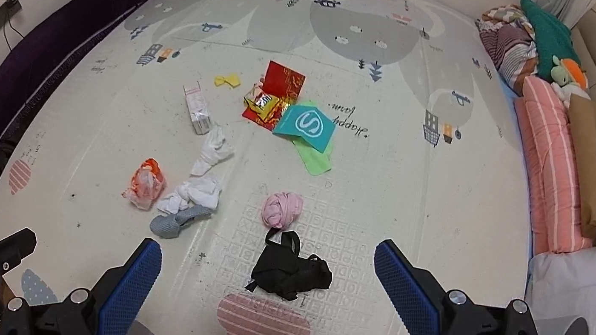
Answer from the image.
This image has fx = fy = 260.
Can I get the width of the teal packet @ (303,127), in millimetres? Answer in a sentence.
The teal packet @ (303,127) is roughly 115 mm across.
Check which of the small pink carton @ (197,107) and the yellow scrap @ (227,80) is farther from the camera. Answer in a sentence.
Checking the small pink carton @ (197,107) against the yellow scrap @ (227,80), the farther from the camera turns out to be the yellow scrap.
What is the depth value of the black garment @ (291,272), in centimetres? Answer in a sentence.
Measured from the camera, the black garment @ (291,272) is 37.6 cm away.
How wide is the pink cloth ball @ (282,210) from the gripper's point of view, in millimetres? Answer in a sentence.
The width across the pink cloth ball @ (282,210) works out to 67 mm.
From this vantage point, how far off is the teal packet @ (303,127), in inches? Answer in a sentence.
In this image, the depth of the teal packet @ (303,127) is roughly 20.8 in.
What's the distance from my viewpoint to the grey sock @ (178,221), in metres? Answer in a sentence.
From the lens, the grey sock @ (178,221) is about 0.442 m away.
